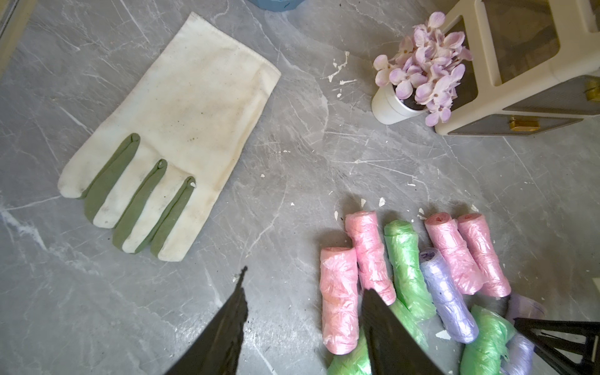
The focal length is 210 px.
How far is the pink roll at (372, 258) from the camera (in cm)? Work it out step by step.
True span: about 3.1 cm
Edges: (358, 262), (384, 256)
Span in pixels = sqrt((384 - 358)^2 + (262 - 256)^2) = 27 px
Depth = focal length * true span / span in pixels = 210 * 3.1 / 27 = 24.1 cm
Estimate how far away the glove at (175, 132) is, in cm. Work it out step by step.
True span: about 24.5 cm
Edges: (114, 227), (235, 40)
Span in pixels = sqrt((235 - 114)^2 + (227 - 40)^2) = 223 px
Depth = focal length * true span / span in pixels = 210 * 24.5 / 223 = 23.1 cm
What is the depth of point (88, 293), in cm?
20.4
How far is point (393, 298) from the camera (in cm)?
24.1
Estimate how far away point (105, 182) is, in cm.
21.0
